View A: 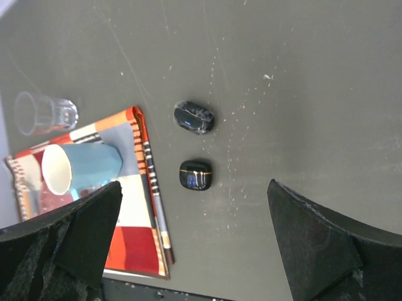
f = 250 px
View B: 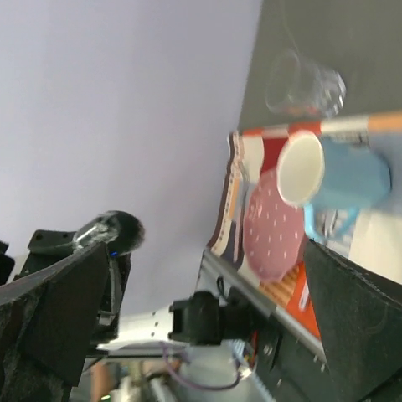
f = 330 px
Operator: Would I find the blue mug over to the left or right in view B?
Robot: right
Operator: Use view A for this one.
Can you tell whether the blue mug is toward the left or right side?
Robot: left
